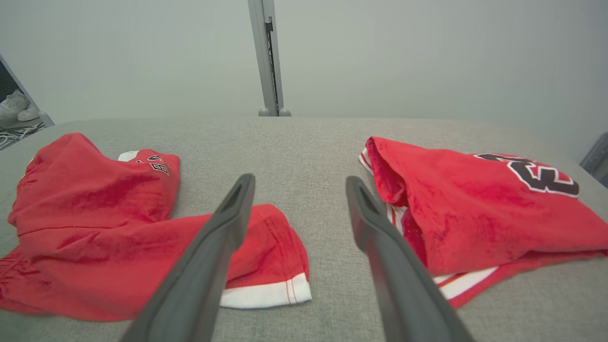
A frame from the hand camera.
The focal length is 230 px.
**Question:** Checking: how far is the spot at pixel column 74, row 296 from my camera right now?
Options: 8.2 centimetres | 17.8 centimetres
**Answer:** 17.8 centimetres

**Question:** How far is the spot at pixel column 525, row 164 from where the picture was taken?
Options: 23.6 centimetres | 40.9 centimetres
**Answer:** 23.6 centimetres

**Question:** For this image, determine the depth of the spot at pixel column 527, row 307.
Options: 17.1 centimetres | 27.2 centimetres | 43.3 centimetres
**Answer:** 17.1 centimetres

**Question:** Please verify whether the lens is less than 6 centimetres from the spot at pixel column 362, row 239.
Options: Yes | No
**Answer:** No

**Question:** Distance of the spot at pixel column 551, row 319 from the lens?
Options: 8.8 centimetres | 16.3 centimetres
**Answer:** 16.3 centimetres

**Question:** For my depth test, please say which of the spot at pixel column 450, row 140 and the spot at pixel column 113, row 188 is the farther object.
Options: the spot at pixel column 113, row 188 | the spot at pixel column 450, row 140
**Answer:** the spot at pixel column 450, row 140

